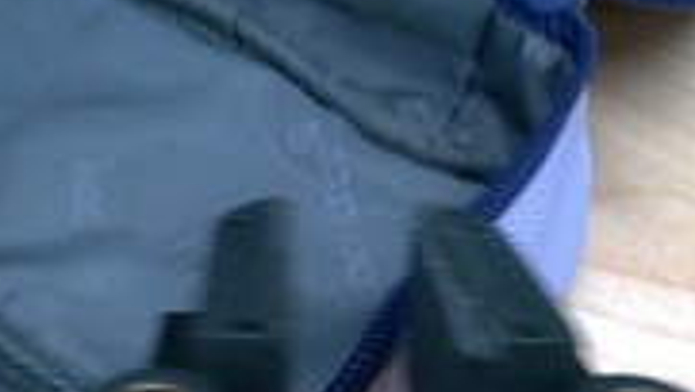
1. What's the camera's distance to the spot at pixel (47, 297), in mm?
about 154 mm
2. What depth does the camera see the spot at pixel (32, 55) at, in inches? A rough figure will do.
about 8 in
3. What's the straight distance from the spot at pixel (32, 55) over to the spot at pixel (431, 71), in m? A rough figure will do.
about 0.09 m
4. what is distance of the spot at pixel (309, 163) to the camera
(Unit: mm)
about 177 mm
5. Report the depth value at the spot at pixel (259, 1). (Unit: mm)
about 199 mm
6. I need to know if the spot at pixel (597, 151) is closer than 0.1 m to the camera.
no
